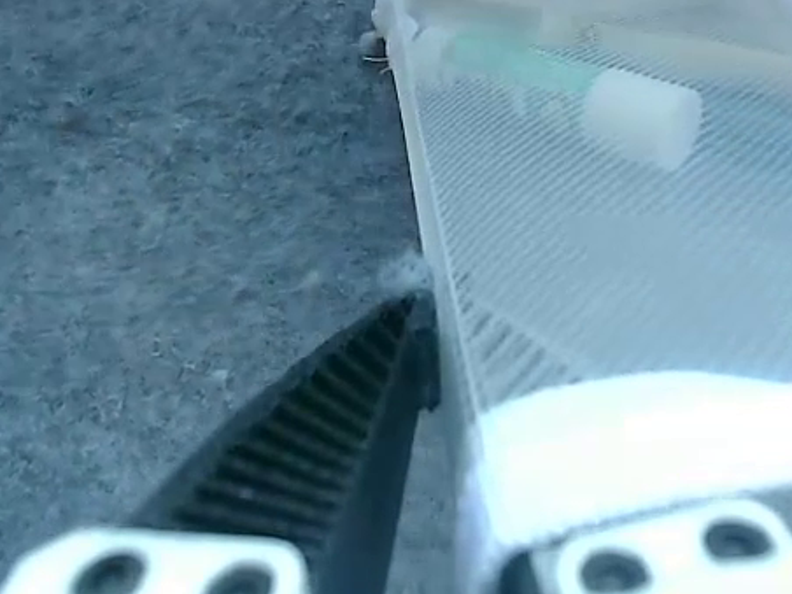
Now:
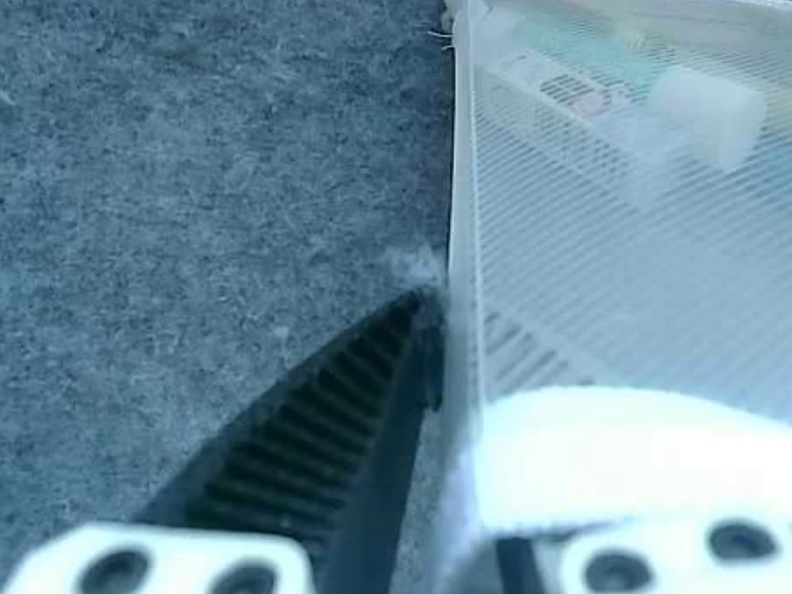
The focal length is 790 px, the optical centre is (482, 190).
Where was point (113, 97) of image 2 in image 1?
[16, 178]
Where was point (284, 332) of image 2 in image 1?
[223, 374]
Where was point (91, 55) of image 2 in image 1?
out of view
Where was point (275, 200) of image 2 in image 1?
[191, 247]
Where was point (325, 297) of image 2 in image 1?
[257, 332]
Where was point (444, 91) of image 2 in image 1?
[337, 109]
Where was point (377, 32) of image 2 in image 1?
[263, 63]
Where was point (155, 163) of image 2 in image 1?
[68, 235]
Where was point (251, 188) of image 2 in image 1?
[165, 240]
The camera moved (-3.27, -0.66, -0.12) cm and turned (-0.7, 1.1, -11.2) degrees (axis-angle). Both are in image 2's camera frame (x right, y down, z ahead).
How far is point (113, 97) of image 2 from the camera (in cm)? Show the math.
In image 1: (16, 178)
Lens distortion: small
With the camera's turn undone = (16, 178) rotated by (0.7, -1.1, 11.2) degrees = (7, 75)
Shift in x = 7 - 113 = -106 px
Pixels from centre = 7 - 482 = -475 px
Depth = (focal length * move right - pixels from centre * move ahead) / shift = (790 * (-3.27) - (-475) * (-0.12)) / (-106) = (-2583.3 - 57) / (-106) = -2640.3 / (-106) = 24.9 cm
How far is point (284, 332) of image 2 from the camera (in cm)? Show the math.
In image 1: (223, 374)
Lens distortion: small
With the camera's turn undone = (223, 374) rotated by (0.7, -1.1, 11.2) degrees = (177, 310)
Shift in x = 177 - 284 = -107 px
Pixels from centre = 177 - 482 = -305 px
Depth = (focal length * move right - pixels from centre * move ahead) / shift = (790 * (-3.27) - (-305) * (-0.12)) / (-107) = (-2583.3 - 36.6) / (-107) = -2619.9 / (-107) = 24.5 cm
